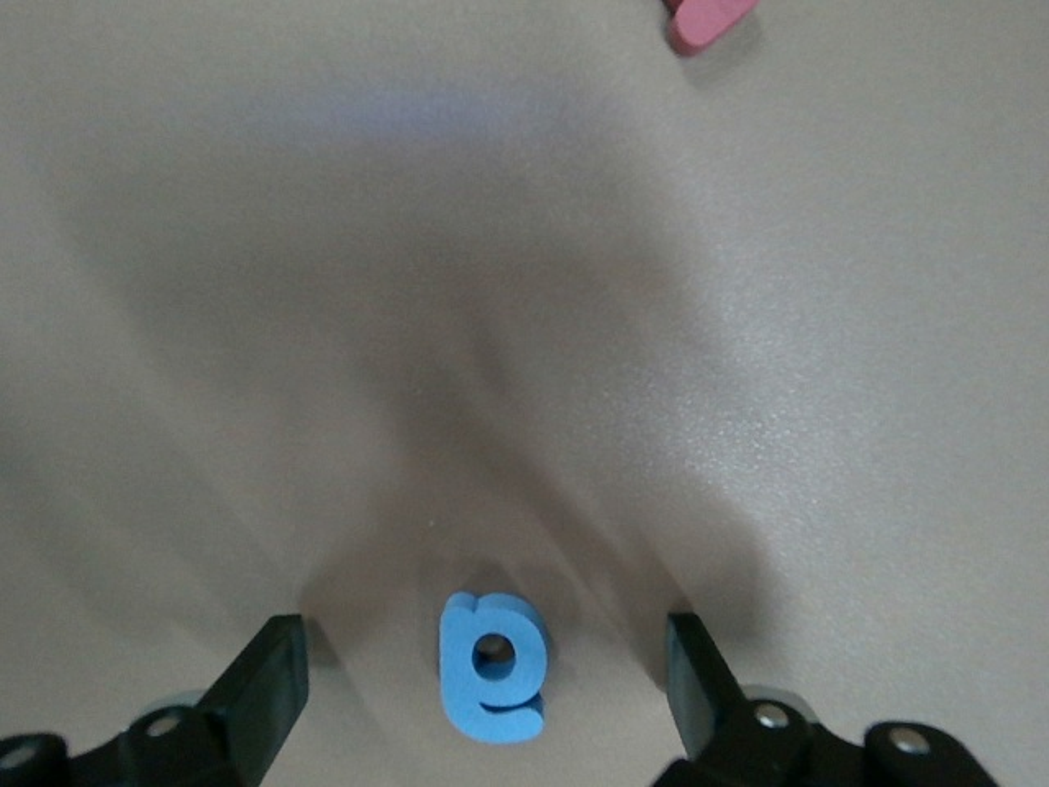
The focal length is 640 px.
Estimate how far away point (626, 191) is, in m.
0.128
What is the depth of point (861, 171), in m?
0.125
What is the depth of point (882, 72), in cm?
12.2
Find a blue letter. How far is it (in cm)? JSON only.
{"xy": [494, 704], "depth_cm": 13.7}
